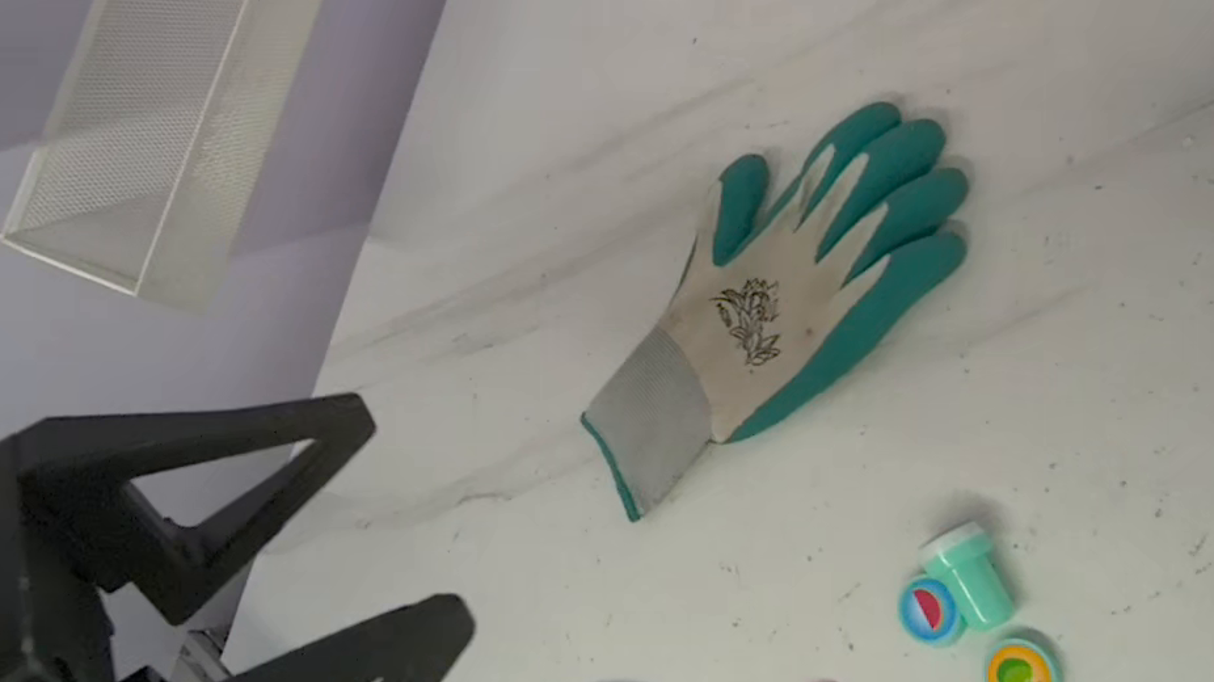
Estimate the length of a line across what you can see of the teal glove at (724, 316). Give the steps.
Real size ≈ 22.3 cm
Edges: (583, 422), (941, 154)
Size in pixels = √((941 - 583)² + (422 - 154)²) = 447 px
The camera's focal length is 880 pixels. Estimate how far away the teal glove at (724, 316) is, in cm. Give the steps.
Depth = focal length × real size / size in pixels = 880 × 22.3 / 447 = 43.9 cm
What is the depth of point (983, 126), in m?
0.401
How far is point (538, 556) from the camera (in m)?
0.504
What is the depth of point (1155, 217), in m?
0.344
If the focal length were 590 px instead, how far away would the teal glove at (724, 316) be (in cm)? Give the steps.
Depth = focal length × real size / size in pixels = 590 × 22.3 / 447 = 29.4 cm
